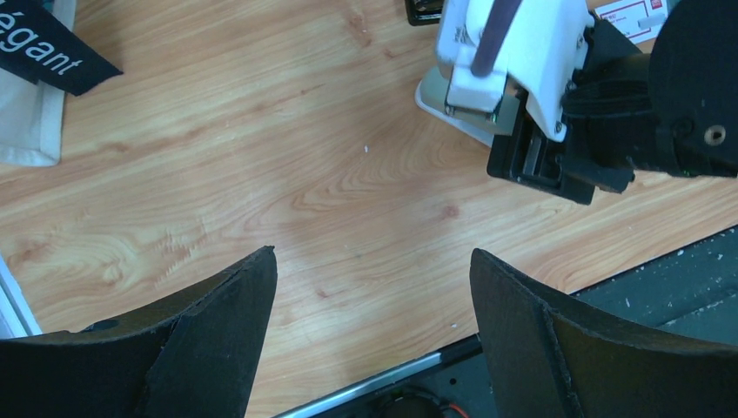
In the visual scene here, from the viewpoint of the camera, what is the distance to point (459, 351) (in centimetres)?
34.3

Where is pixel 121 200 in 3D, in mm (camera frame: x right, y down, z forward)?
(-201, -9, 295)

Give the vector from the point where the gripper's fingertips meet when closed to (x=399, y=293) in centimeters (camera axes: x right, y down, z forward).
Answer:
(2.3, 5.4, 18.2)

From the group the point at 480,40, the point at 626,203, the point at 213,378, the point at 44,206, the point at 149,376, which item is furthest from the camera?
the point at 626,203

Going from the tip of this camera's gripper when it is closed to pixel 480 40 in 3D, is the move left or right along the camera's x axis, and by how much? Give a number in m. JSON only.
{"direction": "right", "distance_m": 0.040}

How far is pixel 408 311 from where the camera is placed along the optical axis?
335 mm

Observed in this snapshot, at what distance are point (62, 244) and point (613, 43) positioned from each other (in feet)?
1.303

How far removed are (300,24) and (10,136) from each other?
0.707ft

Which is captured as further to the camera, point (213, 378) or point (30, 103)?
point (30, 103)

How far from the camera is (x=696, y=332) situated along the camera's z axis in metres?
0.367

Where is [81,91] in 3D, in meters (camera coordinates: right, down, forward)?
(-0.219, -0.090, 0.276)

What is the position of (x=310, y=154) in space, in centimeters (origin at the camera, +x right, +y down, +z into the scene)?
(-5.4, -4.8, 30.9)

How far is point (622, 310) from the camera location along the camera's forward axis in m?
0.358

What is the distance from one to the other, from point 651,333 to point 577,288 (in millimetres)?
313

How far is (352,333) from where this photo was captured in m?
0.330

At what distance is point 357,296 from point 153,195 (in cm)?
18.5

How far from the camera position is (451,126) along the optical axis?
32.2 cm

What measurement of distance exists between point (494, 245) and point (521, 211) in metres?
0.039

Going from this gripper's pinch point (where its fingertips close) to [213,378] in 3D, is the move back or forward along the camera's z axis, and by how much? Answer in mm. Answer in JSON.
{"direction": "back", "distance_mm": 58}

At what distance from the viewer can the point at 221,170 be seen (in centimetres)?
30.2

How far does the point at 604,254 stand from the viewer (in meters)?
0.353

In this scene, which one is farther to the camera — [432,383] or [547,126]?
[432,383]

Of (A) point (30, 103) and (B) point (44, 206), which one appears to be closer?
(A) point (30, 103)

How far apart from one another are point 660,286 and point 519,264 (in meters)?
0.149

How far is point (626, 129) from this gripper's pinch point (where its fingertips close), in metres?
0.130

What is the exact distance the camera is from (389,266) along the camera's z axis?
1.077 feet

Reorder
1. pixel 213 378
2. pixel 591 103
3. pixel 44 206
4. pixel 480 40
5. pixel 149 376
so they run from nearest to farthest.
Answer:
pixel 149 376
pixel 213 378
pixel 480 40
pixel 591 103
pixel 44 206
